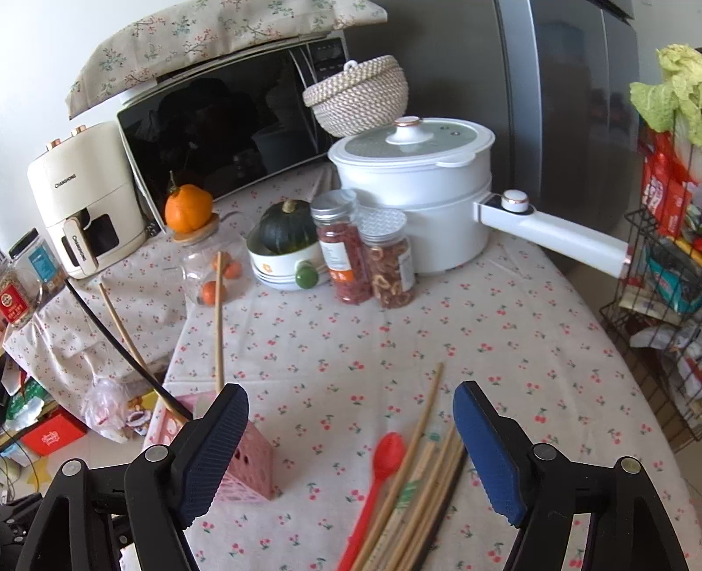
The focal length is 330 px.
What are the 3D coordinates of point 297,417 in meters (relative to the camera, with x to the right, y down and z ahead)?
(-0.061, 0.133, 0.338)

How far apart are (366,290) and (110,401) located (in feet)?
1.939

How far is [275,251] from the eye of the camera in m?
0.479

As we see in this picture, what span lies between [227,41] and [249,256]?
0.391 m

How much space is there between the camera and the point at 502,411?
0.291 metres

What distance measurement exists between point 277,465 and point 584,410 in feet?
1.056

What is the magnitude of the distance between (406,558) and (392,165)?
0.392 m

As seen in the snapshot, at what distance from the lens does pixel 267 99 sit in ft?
1.697

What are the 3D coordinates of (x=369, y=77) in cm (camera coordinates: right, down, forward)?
(2.3, -31.7, 39.9)

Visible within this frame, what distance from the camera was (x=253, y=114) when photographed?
20.52 inches

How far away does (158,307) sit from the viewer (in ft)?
2.035

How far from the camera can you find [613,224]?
90.2cm

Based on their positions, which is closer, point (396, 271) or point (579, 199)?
point (396, 271)

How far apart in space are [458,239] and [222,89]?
0.472 metres

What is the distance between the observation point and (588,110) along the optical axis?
1.682 feet

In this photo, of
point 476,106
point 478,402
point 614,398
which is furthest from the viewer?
point 476,106

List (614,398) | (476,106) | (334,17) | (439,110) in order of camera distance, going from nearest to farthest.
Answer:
(614,398) → (334,17) → (476,106) → (439,110)

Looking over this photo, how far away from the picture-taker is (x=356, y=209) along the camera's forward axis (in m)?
0.380

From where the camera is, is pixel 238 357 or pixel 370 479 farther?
pixel 238 357

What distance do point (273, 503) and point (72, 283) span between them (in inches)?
25.19

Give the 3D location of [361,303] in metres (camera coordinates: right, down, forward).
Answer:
(0.011, 0.010, 0.455)

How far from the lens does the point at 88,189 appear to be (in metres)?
0.455
